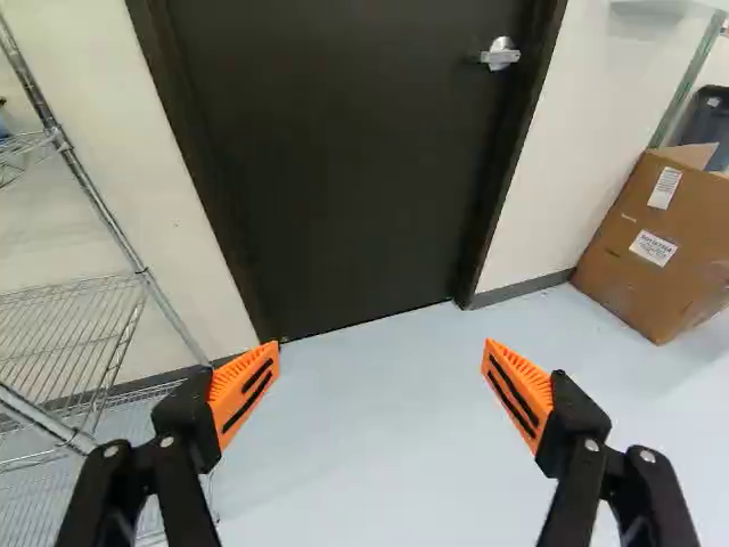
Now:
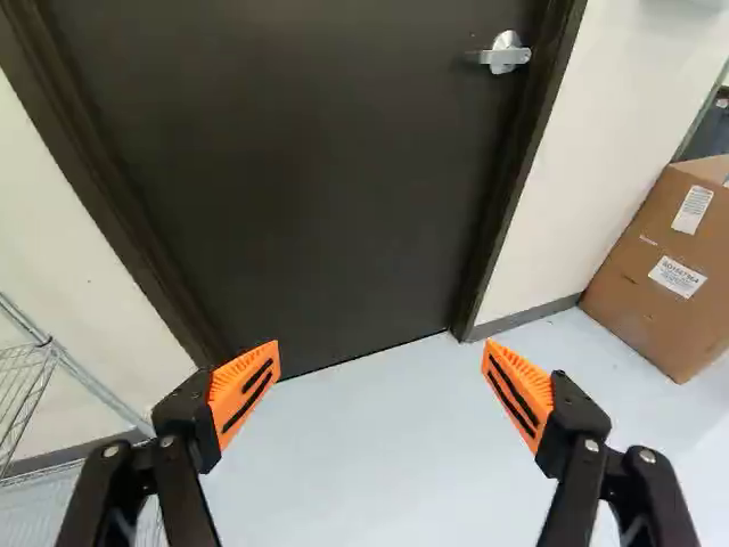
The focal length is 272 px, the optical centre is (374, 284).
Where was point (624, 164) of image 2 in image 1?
[603, 149]
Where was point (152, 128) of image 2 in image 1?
[235, 113]
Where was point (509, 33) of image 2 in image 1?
[504, 38]
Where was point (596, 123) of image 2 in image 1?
[575, 114]
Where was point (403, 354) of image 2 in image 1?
[414, 318]
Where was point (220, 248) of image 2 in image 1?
[273, 212]
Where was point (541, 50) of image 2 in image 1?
[528, 52]
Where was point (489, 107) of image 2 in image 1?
[487, 101]
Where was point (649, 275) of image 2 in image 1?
[630, 248]
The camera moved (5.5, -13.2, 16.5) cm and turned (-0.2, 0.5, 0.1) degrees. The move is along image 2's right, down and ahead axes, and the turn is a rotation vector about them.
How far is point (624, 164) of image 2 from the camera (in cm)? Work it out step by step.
Match in image 1: (603, 149)
Lens distortion: small
With the camera's turn undone = (603, 149) rotated by (0.2, -0.5, -0.1) degrees = (599, 148)
Shift in x = 599 - 624 = -25 px
Pixels from centre = 599 - 374 = 225 px
Depth = (focal length * move right - pixels from centre * move ahead) / shift = (272 * 5.5 - 225 * 16.5) / (-25) = (1496 - 3712.5) / (-25) = -2216.5 / (-25) = 88.7 cm
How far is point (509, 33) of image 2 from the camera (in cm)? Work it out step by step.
Match in image 1: (504, 38)
Lens distortion: small
With the camera's turn undone = (504, 38) rotated by (0.2, -0.5, -0.1) degrees = (501, 37)
Shift in x = 501 - 509 = -8 px, too small to triangulate
Depth ≈ 58.1 cm
